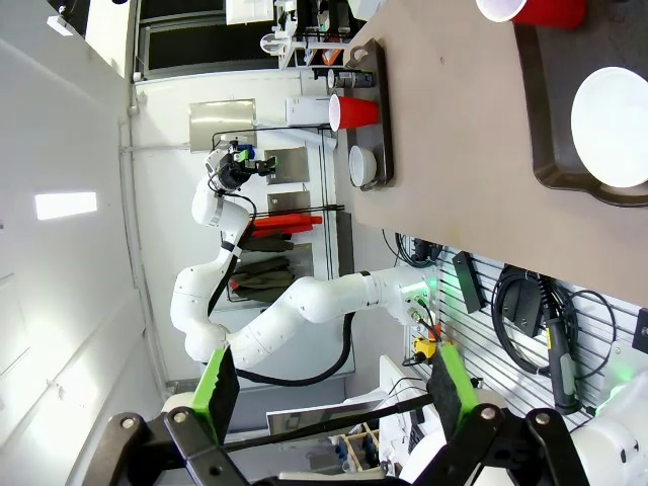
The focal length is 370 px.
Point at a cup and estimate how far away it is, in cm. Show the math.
Position in the image: (347, 111)
Opposite edges: (353, 98), (353, 128)
Size in pixels = 128 − 98 = 30 px
True size ≈ 7.7 cm
Distance = focal length × true size / size in pixels = 370 × 7.7 / 30 = 95.0 cm
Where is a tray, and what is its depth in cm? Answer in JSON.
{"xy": [559, 58], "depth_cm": 33.9}
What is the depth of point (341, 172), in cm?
446.2
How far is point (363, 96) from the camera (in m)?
0.982
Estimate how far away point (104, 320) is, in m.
2.663
